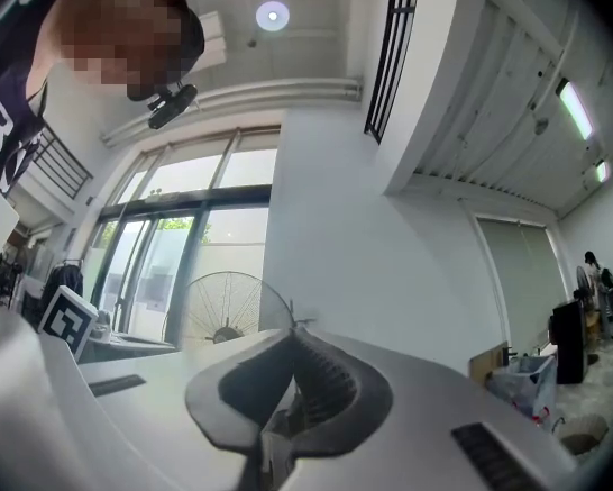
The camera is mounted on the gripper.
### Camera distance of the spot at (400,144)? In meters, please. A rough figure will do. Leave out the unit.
1.45

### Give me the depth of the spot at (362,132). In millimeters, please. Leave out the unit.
2537

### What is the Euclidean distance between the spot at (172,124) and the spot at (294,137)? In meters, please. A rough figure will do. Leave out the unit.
3.17

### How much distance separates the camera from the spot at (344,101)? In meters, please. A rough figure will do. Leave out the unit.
3.01

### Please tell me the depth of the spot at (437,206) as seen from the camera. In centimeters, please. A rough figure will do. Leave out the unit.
184

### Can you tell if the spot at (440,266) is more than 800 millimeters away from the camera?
yes

